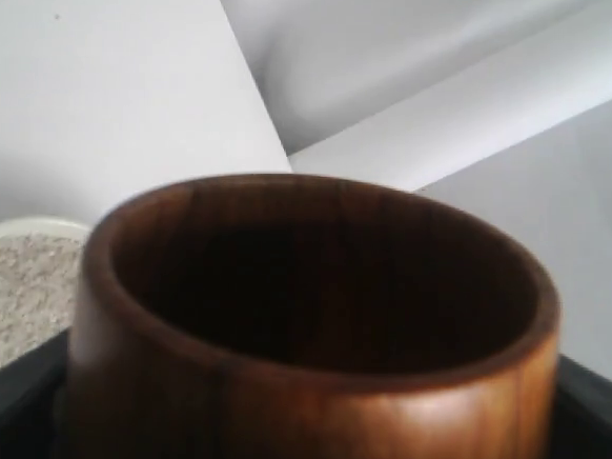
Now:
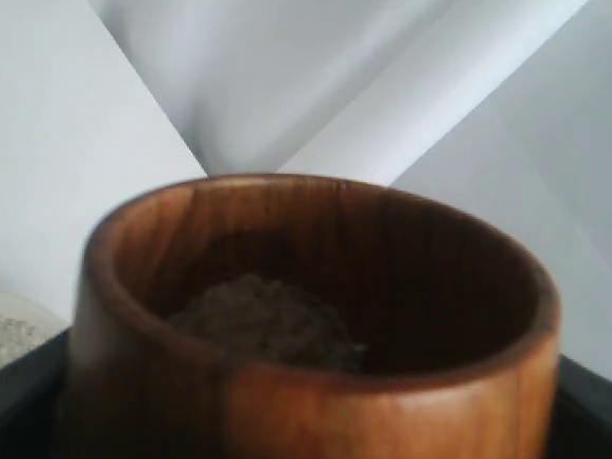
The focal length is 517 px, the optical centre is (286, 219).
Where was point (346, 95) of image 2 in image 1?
[428, 78]
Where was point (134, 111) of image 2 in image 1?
[211, 35]
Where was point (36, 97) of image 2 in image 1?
[121, 8]
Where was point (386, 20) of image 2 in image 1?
[491, 15]
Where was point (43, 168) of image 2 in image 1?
[121, 89]
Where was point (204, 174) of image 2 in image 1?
[266, 113]
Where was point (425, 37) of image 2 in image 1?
[526, 45]
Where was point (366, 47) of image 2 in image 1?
[462, 36]
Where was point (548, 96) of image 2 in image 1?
out of view
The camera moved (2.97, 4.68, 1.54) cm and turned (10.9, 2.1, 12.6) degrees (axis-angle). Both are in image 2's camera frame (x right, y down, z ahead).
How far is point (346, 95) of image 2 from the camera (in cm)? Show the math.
Match in image 1: (428, 78)
Lens distortion: small
With the camera's turn undone = (428, 78) rotated by (-10.9, -2.1, -12.6) degrees = (381, 156)
Shift in y = 156 - 95 = 61 px
Pixels from centre = 156 - 219 = -63 px
Depth = (focal length * move down - pixels from centre * move ahead) / shift = (517 * 4.68 - (-63) * 1.54) / 61 = (2419.56 - (-97.02)) / 61 = 2516.58 / 61 = 41.3 cm
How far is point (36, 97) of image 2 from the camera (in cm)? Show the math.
Match in image 1: (121, 8)
Lens distortion: small
With the camera's turn undone = (121, 8) rotated by (-10.9, -2.1, -12.6) degrees = (79, 154)
Shift in y = 154 - 97 = 57 px
Pixels from centre = 154 - 219 = -65 px
Depth = (focal length * move down - pixels from centre * move ahead) / shift = (517 * 4.68 - (-65) * 1.54) / 57 = (2419.56 - (-100.1)) / 57 = 2519.66 / 57 = 44.2 cm
